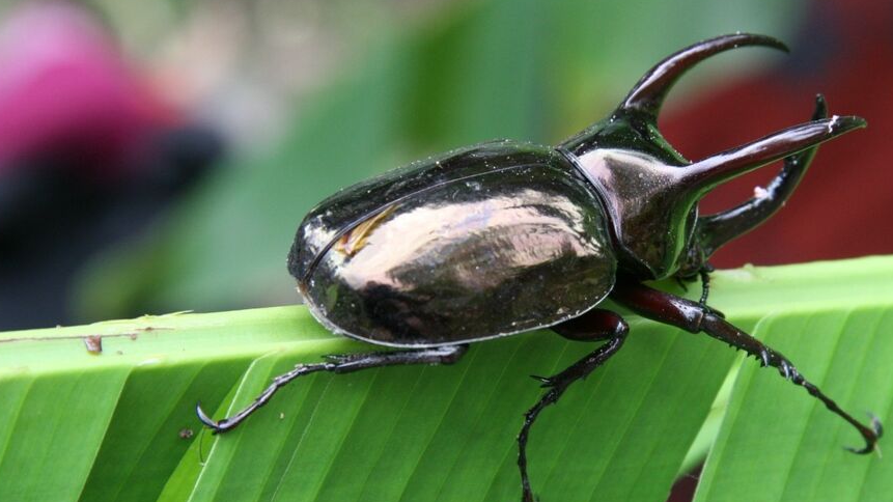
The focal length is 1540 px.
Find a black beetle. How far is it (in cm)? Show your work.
Position in the image: (540, 243)
Edge pixels: (197, 407), (864, 123)
Apparent span = √((864 - 197)² + (407 - 123)²) = 725 px
Real span ≈ 8.2 cm
Distance = focal length × real span / apparent span = 1540 × 8.2 / 725 = 17.4 cm
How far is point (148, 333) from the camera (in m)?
0.152
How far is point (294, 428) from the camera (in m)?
0.155
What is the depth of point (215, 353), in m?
0.152
